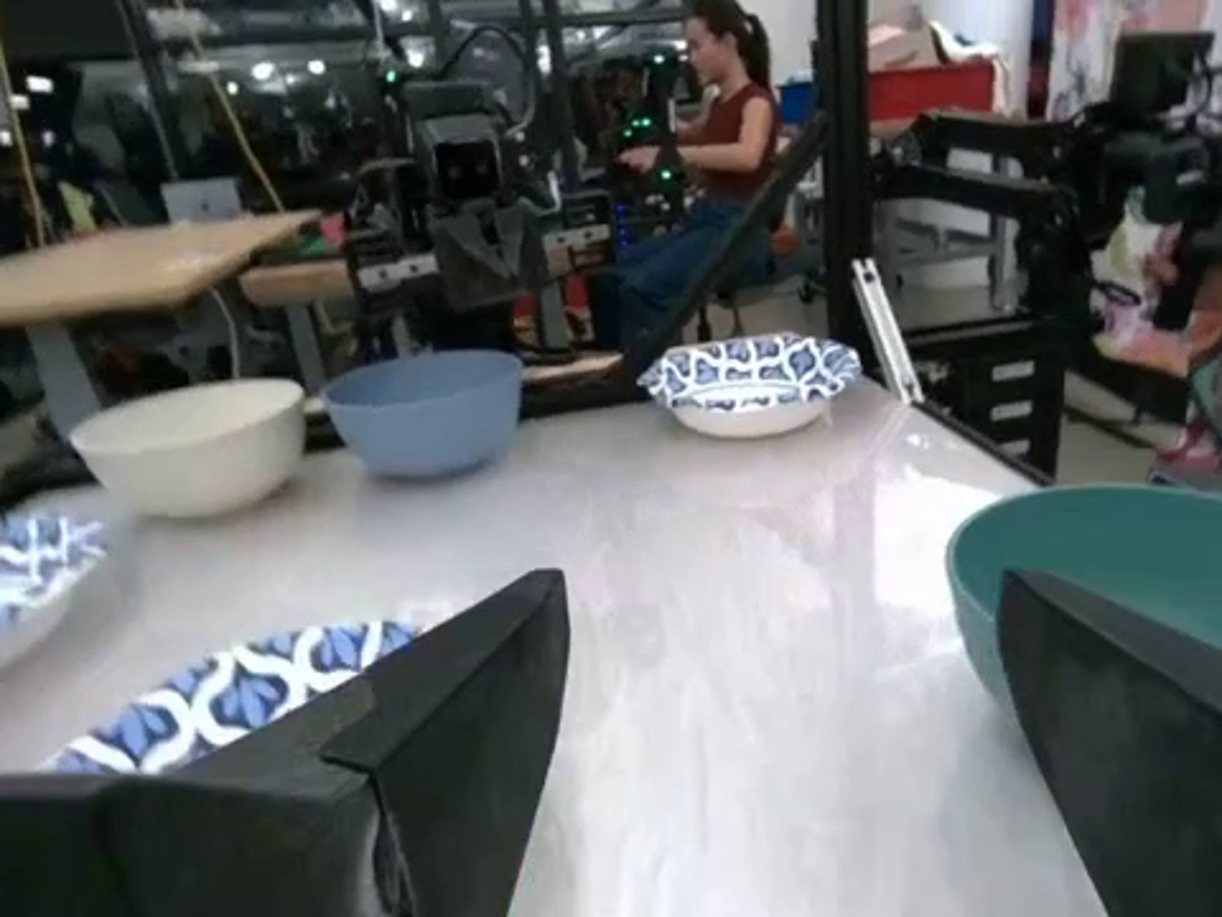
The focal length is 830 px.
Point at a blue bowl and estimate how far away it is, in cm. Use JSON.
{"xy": [423, 408], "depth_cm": 60.0}
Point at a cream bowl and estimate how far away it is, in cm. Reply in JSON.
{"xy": [192, 449], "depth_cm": 58.0}
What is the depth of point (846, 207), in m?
0.772
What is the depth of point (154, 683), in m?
0.404
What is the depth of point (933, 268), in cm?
362.4
